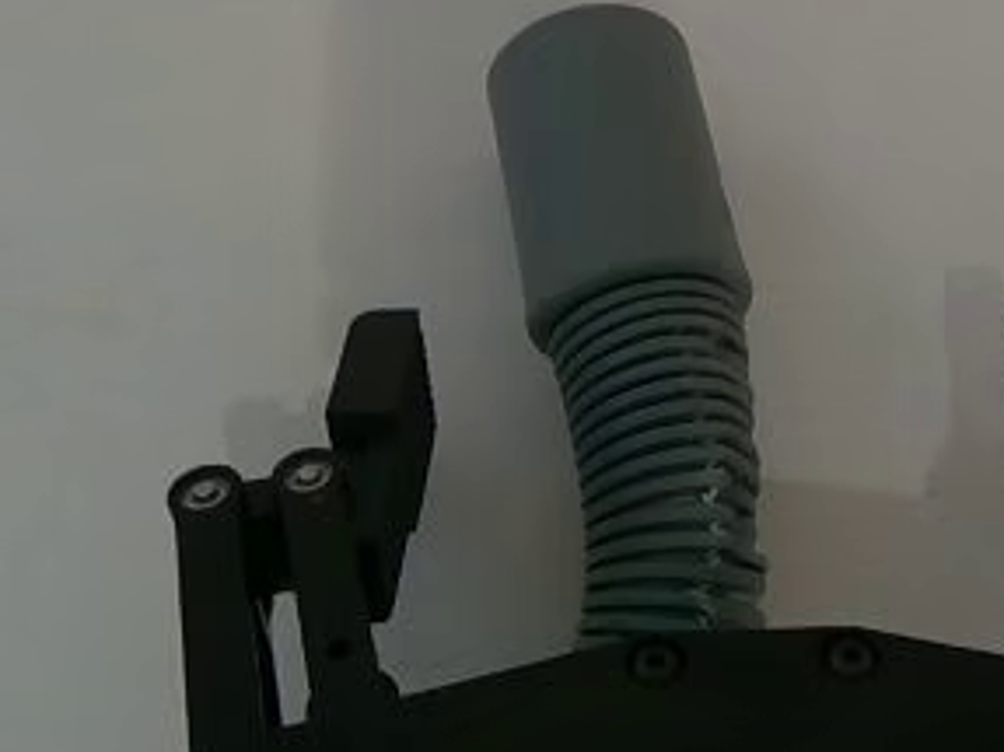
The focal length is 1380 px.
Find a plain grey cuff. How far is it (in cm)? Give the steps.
Location: (603, 152)
Endpoints: (506, 186), (712, 144)
Span in pixels = sqrt((712 - 506)**2 + (186 - 144)**2) = 210 px
Real span ~ 2.5 cm
Depth = focal length * real span / span in pixels = 1380 * 2.5 / 210 = 16.4 cm
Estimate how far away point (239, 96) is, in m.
0.19
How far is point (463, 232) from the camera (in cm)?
18.4
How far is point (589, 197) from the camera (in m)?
0.15
